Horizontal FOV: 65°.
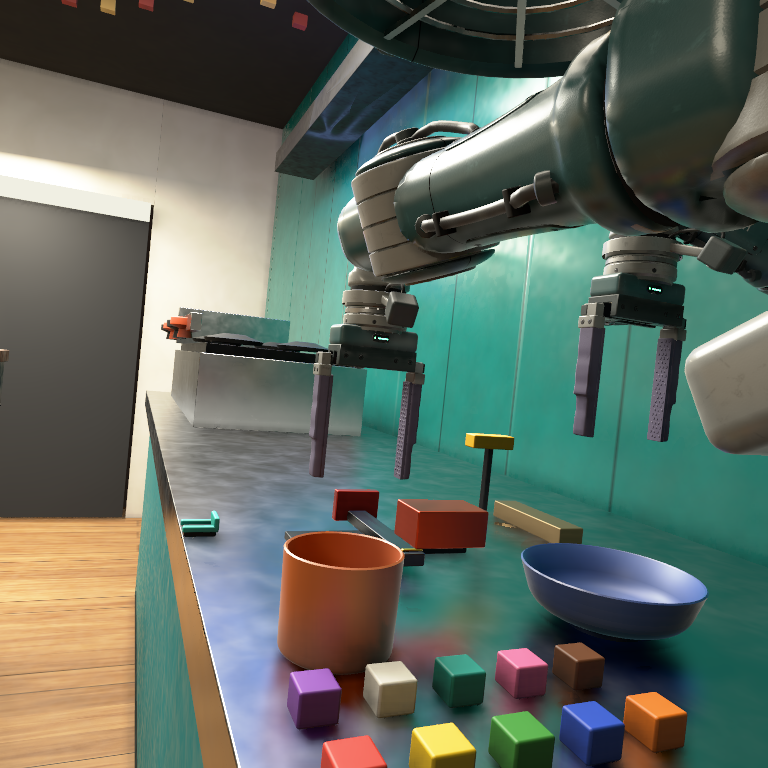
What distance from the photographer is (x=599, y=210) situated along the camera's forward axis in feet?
0.726

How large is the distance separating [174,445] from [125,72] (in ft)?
10.725

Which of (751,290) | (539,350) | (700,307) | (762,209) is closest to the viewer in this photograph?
(762,209)

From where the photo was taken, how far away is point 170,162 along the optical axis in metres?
4.018

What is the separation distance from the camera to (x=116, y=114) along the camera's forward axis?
3.878m

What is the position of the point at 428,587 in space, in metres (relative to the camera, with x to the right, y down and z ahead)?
(0.044, 0.203, 0.600)

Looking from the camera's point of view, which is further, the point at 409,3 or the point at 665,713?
the point at 665,713

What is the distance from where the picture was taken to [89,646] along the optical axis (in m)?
2.295

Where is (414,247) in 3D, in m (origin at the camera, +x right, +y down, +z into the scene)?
(0.018, -0.079, 0.347)

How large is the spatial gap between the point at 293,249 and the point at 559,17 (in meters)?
3.439

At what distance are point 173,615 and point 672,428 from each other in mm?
889

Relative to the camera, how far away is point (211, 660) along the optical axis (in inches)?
16.39

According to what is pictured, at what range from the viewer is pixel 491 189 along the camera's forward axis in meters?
0.268

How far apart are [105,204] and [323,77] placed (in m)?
1.623

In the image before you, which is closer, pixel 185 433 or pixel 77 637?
pixel 185 433

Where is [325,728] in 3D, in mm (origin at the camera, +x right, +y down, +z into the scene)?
(-34, 201, 350)

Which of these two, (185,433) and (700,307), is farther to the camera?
(185,433)

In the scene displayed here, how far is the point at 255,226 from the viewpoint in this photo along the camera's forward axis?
425.5cm

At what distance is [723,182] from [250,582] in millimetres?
509

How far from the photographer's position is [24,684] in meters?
2.003

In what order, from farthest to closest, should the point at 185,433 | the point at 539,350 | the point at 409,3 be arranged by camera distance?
the point at 185,433 > the point at 539,350 > the point at 409,3

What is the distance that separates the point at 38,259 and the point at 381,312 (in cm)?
389.6

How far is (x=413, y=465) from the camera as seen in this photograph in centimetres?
138.7
